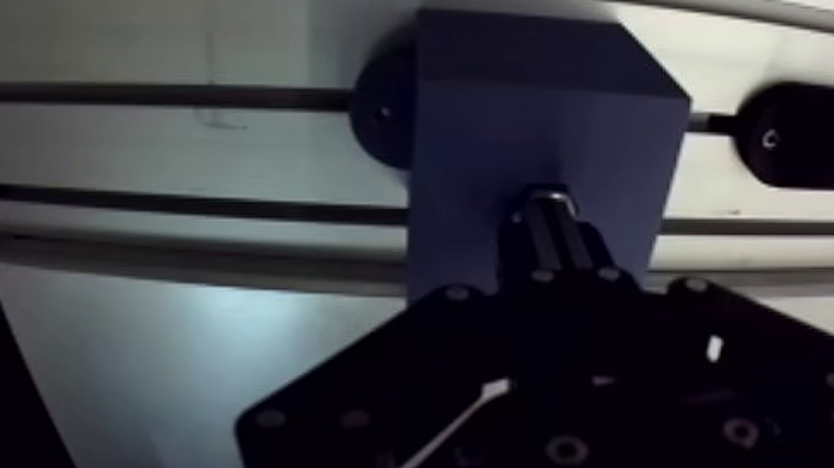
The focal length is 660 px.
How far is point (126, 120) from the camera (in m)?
0.244
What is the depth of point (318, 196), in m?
0.262
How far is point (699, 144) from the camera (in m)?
0.254
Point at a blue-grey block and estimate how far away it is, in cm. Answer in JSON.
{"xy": [551, 103], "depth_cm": 16.9}
